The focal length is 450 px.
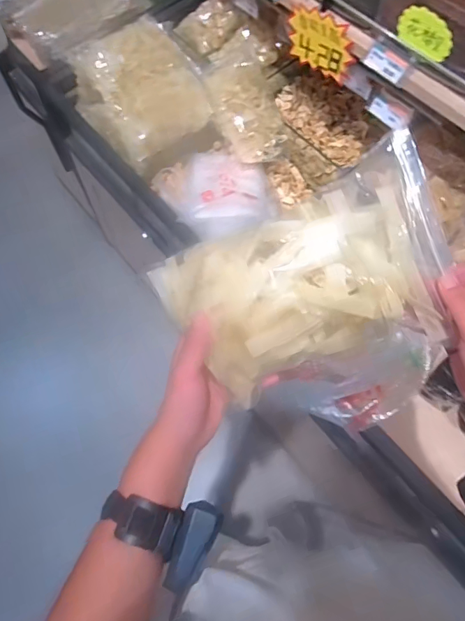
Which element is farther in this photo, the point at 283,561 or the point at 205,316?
the point at 283,561

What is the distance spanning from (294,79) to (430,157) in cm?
44.1

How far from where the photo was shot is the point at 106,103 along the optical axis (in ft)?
3.247

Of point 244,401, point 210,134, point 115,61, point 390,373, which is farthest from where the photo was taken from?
point 210,134

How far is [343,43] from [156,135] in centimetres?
45.1

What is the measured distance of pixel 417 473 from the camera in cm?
80.8

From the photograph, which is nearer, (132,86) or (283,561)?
(283,561)

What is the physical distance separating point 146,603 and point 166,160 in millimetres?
897

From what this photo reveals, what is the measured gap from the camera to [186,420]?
43.6 centimetres

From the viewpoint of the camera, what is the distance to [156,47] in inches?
40.02

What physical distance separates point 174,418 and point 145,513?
0.082m

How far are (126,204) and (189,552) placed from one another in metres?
0.948

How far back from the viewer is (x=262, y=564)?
1.519ft

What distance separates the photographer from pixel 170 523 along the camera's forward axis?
0.423 meters

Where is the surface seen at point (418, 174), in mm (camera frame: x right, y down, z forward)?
(174, -129, 412)

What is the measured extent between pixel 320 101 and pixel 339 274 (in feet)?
3.175

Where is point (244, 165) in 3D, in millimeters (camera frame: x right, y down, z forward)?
(30, -367, 1102)

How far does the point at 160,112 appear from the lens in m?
0.995

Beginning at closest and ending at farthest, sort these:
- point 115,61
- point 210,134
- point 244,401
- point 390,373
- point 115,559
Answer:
1. point 115,559
2. point 244,401
3. point 390,373
4. point 115,61
5. point 210,134

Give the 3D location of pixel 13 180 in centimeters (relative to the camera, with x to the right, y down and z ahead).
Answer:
(-109.9, -65.7, 218.8)

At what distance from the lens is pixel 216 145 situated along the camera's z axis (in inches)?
44.76

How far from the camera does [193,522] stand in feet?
1.369

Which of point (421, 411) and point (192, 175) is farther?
point (192, 175)
